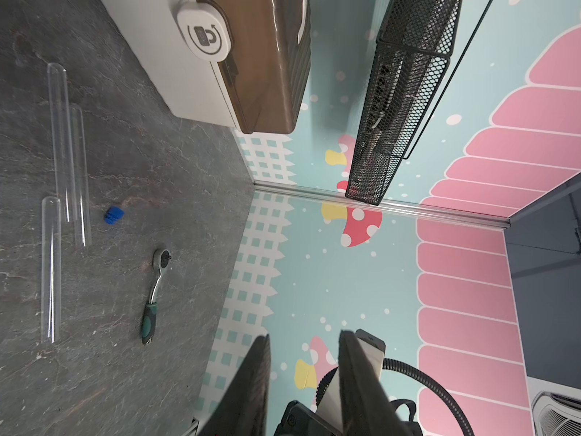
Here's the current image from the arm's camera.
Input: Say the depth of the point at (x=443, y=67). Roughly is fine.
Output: 26cm
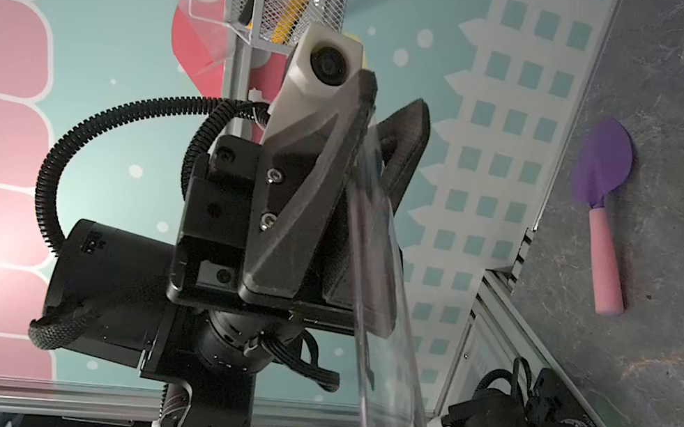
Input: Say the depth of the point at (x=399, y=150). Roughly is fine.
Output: 17cm
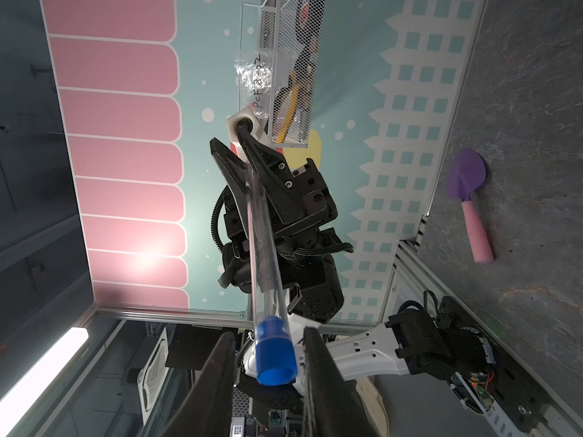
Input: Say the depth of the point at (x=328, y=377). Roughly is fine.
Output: 7cm
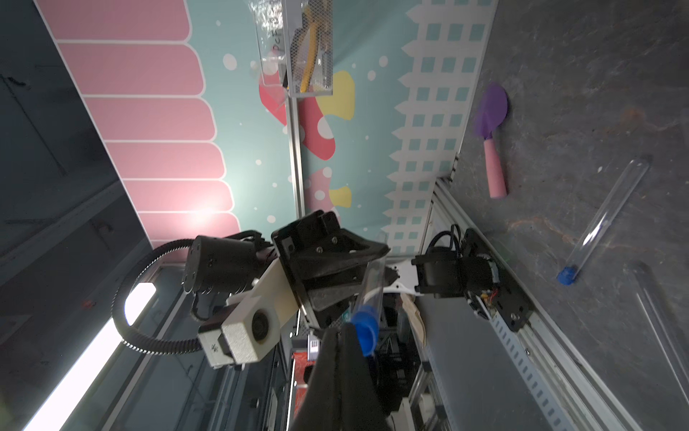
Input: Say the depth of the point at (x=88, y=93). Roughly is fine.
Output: 58cm
